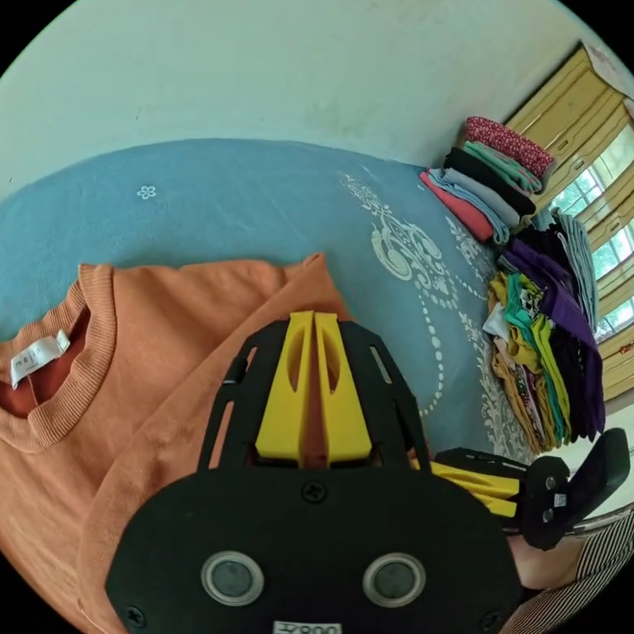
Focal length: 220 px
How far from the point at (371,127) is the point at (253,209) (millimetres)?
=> 620 mm
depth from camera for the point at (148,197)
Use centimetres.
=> 19.9 cm
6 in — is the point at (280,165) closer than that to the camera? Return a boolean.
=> False
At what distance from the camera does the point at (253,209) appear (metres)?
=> 0.269 m
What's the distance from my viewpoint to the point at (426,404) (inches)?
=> 10.1 in
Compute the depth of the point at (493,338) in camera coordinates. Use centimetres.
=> 44.0 cm
